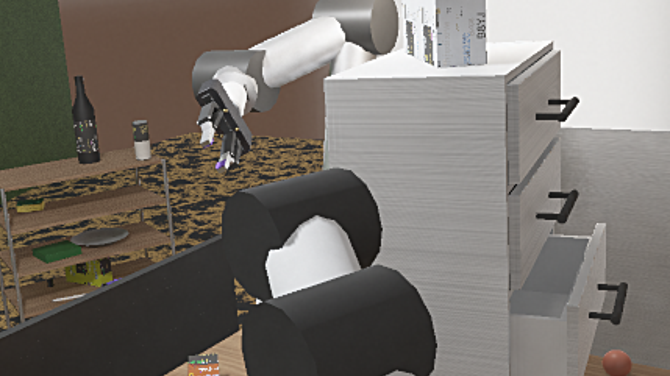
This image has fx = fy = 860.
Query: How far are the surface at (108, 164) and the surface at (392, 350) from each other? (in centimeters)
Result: Estimated: 245.2 cm.
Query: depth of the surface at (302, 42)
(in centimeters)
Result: Estimated at 143.6 cm.
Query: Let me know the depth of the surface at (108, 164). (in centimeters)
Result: About 288.9 cm.
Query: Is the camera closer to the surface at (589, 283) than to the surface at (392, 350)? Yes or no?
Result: No.
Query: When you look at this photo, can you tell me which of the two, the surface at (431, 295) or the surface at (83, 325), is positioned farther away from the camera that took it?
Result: The surface at (83, 325).
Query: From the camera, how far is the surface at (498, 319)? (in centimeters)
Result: 98.3 cm from the camera.
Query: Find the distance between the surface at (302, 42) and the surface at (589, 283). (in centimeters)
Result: They're about 62.7 cm apart.
